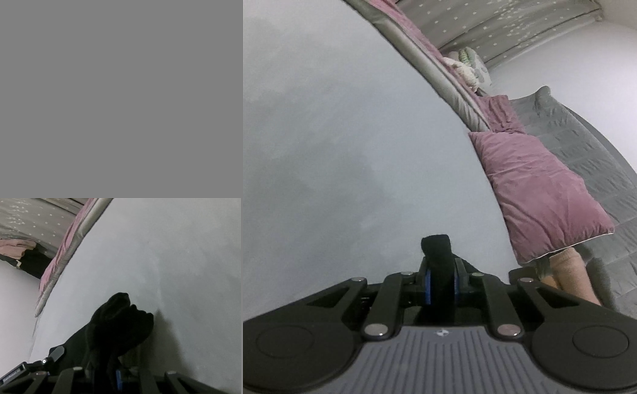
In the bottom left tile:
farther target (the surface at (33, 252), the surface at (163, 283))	The surface at (33, 252)
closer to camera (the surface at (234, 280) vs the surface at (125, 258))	The surface at (234, 280)
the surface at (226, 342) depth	12 centimetres
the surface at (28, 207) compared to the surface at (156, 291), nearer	The surface at (156, 291)
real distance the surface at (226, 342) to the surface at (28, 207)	280 centimetres
